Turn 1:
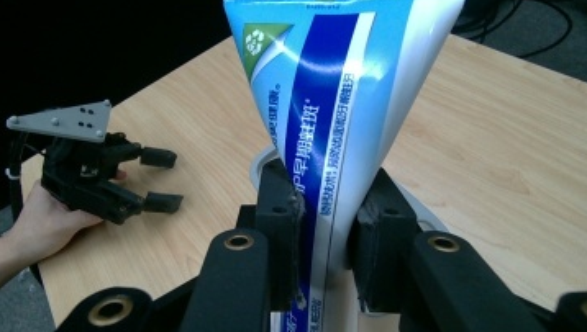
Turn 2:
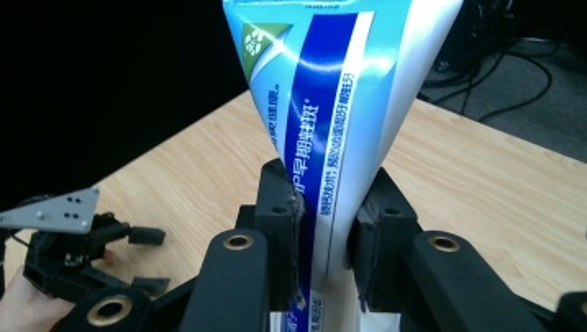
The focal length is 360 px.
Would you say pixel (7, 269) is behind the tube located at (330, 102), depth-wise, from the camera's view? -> yes
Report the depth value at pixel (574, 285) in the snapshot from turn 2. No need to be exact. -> 312 millimeters
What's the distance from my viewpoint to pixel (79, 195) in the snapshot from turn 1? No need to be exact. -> 336 millimeters
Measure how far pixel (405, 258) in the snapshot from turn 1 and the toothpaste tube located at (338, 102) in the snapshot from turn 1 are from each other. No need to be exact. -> 36 millimeters
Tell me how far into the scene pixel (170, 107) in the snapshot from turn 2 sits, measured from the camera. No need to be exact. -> 942 millimeters
